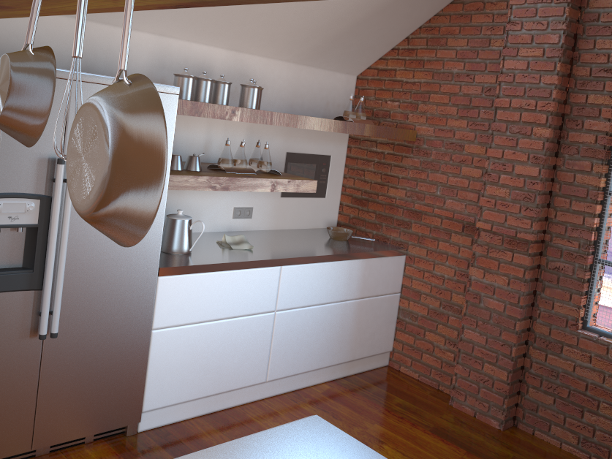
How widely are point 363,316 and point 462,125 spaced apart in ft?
4.76

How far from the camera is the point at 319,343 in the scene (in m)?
4.20

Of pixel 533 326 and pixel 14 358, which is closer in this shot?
pixel 14 358

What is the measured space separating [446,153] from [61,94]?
2572 mm

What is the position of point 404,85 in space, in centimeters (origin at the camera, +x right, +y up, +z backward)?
(72, 104, -457)

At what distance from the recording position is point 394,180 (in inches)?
184

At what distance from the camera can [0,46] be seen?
3.18m

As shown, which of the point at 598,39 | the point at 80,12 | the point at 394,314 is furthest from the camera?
the point at 394,314

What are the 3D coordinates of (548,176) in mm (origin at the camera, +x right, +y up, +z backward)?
(1425, 311, -3742)

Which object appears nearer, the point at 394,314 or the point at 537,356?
the point at 537,356

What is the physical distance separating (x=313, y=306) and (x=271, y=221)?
32.9 inches

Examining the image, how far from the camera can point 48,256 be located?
281 cm

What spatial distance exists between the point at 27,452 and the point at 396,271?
252cm

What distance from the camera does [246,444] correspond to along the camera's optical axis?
1633 mm

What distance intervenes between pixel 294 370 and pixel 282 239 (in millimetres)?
856

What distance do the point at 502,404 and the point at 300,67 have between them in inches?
101

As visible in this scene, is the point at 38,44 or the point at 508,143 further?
the point at 508,143

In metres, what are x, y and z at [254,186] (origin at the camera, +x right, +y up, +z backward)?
(-0.29, 0.24, -3.63)

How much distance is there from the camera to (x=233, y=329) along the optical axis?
368 cm

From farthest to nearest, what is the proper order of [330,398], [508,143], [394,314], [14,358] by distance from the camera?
1. [394,314]
2. [330,398]
3. [508,143]
4. [14,358]

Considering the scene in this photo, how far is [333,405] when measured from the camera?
13.2ft

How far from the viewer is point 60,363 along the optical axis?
3.02m

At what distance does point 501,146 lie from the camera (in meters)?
3.89
